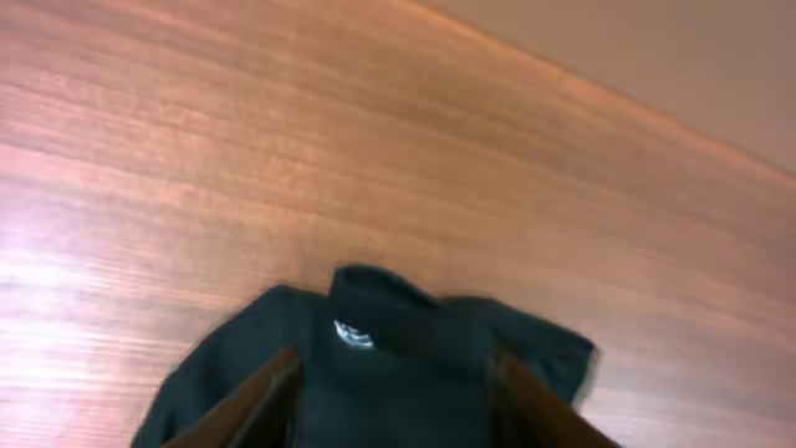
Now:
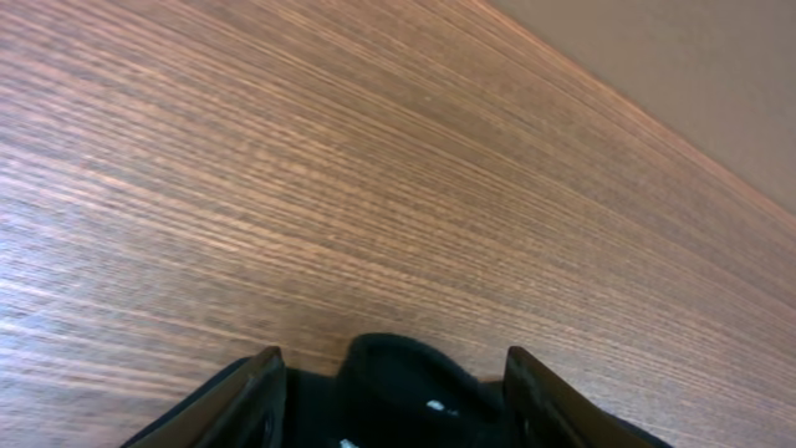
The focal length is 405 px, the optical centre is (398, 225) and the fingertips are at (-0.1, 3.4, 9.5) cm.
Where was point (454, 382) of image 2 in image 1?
[410, 292]
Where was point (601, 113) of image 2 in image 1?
[542, 90]
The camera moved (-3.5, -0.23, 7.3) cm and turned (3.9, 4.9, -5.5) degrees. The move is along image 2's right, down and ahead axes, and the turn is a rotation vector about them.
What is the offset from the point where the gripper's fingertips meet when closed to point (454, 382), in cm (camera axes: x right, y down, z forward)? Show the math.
Same point in image 1: (410, 292)
Lens distortion: small
Without the rotation = (410, 292) rotated by (-3.9, -4.9, 5.5) degrees = (367, 320)
Shift in x = 367 - 454 = -87 px
Pixels from centre = 367 - 398 = -31 px
Depth = (focal length * move right - pixels from centre * move ahead) / shift = (405 * (-3.5) - (-31) * 7.3) / (-87) = (-1417.5 - (-226.3)) / (-87) = -1191.2 / (-87) = 13.7 cm
Right of the camera = (x - centre x) * depth / focal length = (454 - 398) * 13.7 / 405 = 1.9 cm
Down from the camera = (y - centre y) * depth / focal length = (382 - 225) * 13.7 / 405 = 5.3 cm
From the fingertips = (right, down, depth) - fingertips = (1.9, 5.3, 13.7) - (-0.1, 3.4, 9.5) = (2.0, 1.9, 4.2) cm
Would the fingertips close on that exact spot? no
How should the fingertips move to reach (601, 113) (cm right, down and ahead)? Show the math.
Same point in image 1: (542, 90)
Lens distortion: small
Without the rotation = (542, 90) rotated by (-3.9, -4.9, 5.5) degrees = (512, 135)
Shift in x = 512 - 601 = -89 px
Pixels from centre = 512 - 398 = 114 px
Depth = (focal length * move right - pixels from centre * move ahead) / shift = (405 * (-3.5) - 114 * 7.3) / (-89) = (-1417.5 - 832.2) / (-89) = -2249.7 / (-89) = 25.3 cm
Right of the camera = (x - centre x) * depth / focal length = (601 - 398) * 25.3 / 405 = 12.7 cm
Down from the camera = (y - centre y) * depth / focal length = (113 - 225) * 25.3 / 405 = -7.0 cm
From the fingertips = (right, down, depth) - fingertips = (12.7, -7.0, 25.3) - (-0.1, 3.4, 9.5) = (12.8, -10.4, 15.8) cm
Would the fingertips close on that exact spot? no
